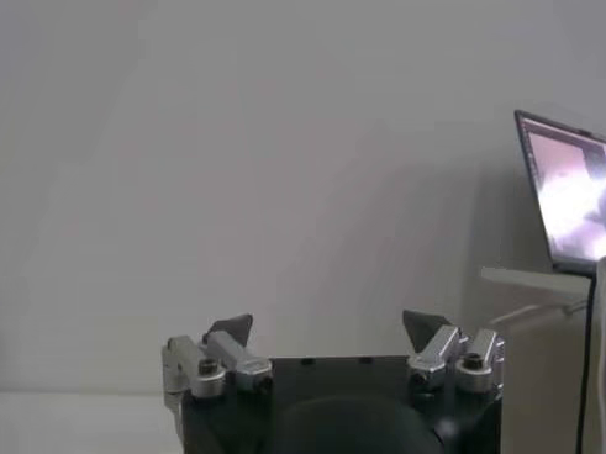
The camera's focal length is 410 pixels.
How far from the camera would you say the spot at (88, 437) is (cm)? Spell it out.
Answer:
Forty-one centimetres.
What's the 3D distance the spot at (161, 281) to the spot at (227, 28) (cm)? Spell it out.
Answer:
Thirty-six centimetres.
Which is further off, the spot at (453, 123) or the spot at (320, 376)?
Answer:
The spot at (453, 123).
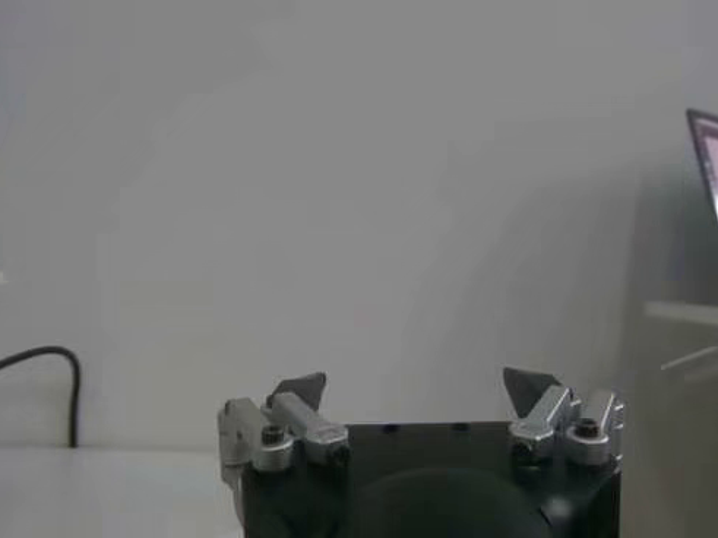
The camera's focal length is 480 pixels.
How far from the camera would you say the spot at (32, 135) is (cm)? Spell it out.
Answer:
Fifty-two centimetres.
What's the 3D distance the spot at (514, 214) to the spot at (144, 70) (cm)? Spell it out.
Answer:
Forty-six centimetres.
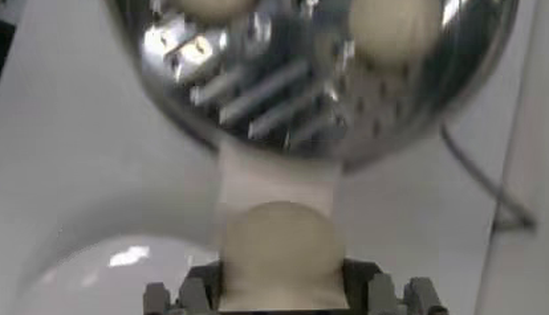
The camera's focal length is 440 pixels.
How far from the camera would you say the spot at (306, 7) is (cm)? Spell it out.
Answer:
Thirty-seven centimetres.
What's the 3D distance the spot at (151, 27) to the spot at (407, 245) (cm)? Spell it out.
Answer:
Thirty-six centimetres.
